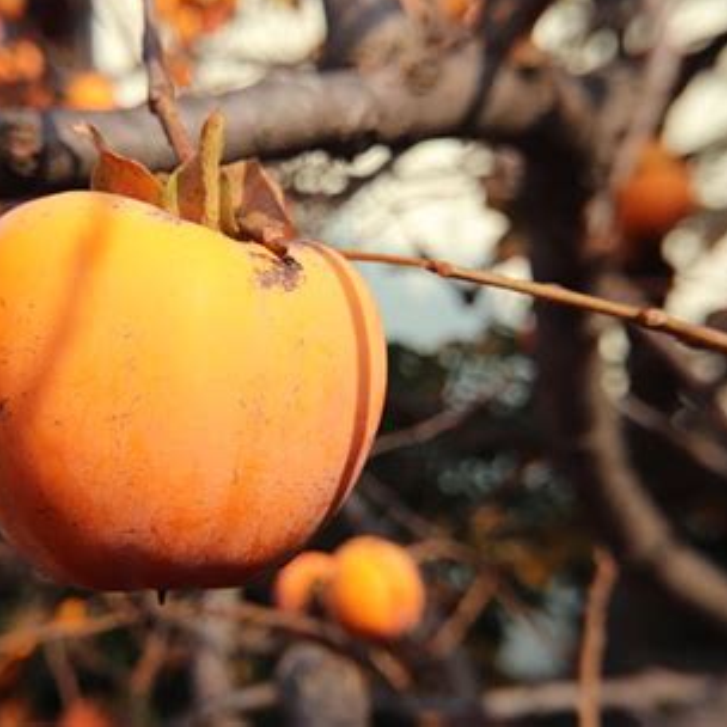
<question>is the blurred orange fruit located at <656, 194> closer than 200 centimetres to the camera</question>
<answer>yes</answer>
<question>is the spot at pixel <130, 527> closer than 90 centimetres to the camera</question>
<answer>yes</answer>
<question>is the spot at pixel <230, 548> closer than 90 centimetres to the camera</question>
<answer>yes</answer>
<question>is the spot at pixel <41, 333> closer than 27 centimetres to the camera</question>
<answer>no</answer>
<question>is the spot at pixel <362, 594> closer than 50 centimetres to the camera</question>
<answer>no</answer>
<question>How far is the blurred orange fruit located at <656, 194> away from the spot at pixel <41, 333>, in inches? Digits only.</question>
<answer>26.3</answer>
